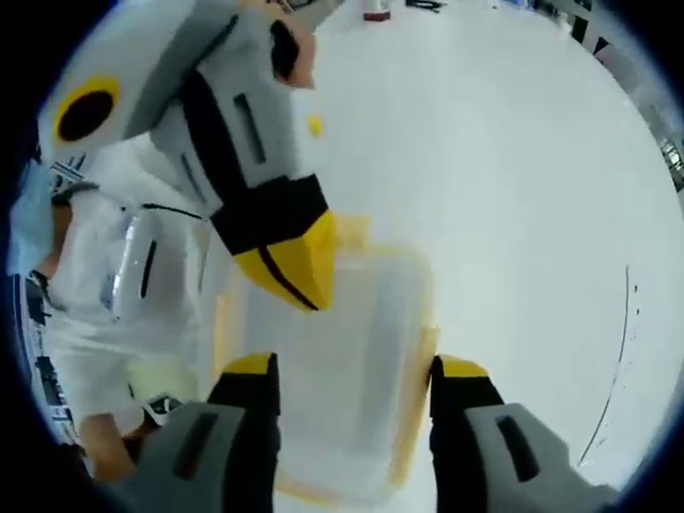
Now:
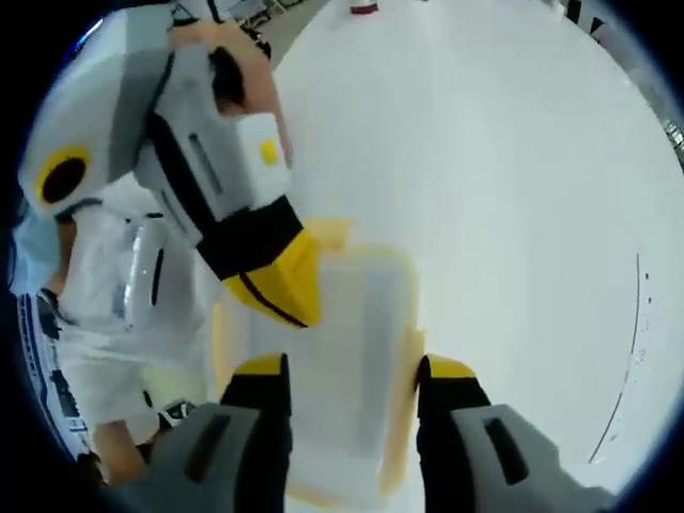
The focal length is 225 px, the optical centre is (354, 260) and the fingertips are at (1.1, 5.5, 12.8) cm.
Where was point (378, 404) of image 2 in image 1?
[386, 403]
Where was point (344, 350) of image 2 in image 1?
[353, 346]
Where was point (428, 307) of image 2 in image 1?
[440, 305]
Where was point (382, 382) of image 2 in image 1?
[390, 379]
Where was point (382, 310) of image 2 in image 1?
[394, 307]
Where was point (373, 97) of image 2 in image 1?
[387, 101]
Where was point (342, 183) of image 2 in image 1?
[357, 181]
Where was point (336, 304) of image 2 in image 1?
[346, 299]
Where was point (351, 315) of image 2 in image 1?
[362, 311]
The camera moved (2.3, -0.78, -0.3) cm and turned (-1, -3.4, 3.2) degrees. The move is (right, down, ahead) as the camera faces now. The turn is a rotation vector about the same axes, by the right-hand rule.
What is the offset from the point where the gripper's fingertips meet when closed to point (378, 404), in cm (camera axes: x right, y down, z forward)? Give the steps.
Same point in image 1: (386, 403)
Lens distortion: too large to triangulate
Estimated depth ≈ 16.6 cm
Right of the camera ≈ 2.2 cm
Down from the camera ≈ 12.6 cm
From the fingertips = (right, down, depth) - fingertips = (2.2, 12.6, 16.6) - (1.1, 5.5, 12.8) = (1.1, 7.1, 3.8) cm
Between the fingers? no
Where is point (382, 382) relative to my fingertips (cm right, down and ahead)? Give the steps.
Same point in image 1: (390, 379)
Lens distortion: too large to triangulate
Estimated depth ≈ 16.9 cm
Right of the camera ≈ 2.4 cm
Down from the camera ≈ 10.3 cm
From the fingertips = (right, down, depth) - fingertips = (2.4, 10.3, 16.9) - (1.1, 5.5, 12.8) = (1.3, 4.8, 4.1) cm
Between the fingers? no
